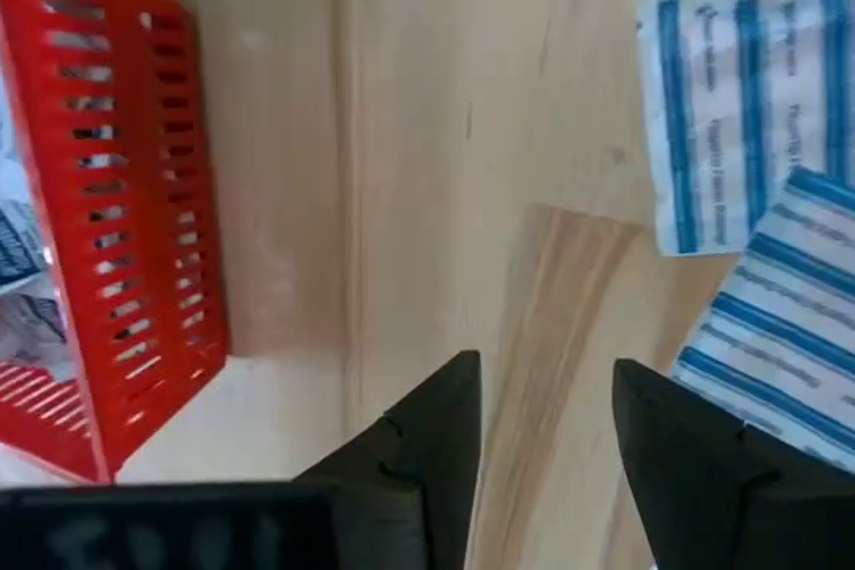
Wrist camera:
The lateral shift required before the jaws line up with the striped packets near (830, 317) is 66 mm right.
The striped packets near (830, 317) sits 118 mm from the camera.
